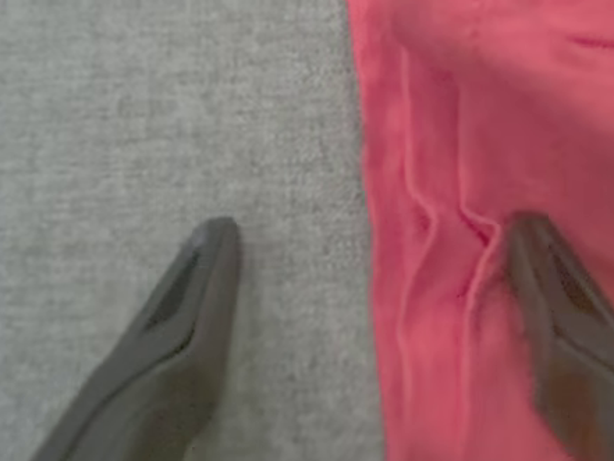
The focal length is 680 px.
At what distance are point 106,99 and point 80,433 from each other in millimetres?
59

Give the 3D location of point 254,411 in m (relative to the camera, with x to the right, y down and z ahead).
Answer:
(-0.007, 0.024, 0.094)

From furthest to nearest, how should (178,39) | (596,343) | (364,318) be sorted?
(178,39) → (364,318) → (596,343)

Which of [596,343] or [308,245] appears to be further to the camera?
[308,245]

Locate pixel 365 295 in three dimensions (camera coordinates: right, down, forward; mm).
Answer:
(9, 9, 99)

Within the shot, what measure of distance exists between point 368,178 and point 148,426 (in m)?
0.05

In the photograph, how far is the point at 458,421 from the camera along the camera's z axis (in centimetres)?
8.7

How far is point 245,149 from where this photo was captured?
10.9cm

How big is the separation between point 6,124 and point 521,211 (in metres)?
0.08

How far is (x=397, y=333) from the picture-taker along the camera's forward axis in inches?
3.68

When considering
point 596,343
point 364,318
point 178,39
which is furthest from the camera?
point 178,39

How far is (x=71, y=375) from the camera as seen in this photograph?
0.317ft

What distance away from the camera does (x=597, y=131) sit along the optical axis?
0.270 ft

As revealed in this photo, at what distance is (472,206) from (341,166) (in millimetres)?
22

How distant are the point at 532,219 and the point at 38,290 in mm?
71

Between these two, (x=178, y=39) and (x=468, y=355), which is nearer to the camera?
(x=468, y=355)

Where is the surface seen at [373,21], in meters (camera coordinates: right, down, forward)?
(0.011, -0.035, 0.113)

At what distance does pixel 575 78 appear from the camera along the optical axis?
83 mm

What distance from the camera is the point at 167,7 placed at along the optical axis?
12.1 cm

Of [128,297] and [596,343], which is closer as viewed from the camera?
[596,343]

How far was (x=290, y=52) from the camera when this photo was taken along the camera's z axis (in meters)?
0.12

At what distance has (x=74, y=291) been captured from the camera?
0.332 feet

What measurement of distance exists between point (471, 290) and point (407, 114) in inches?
1.14
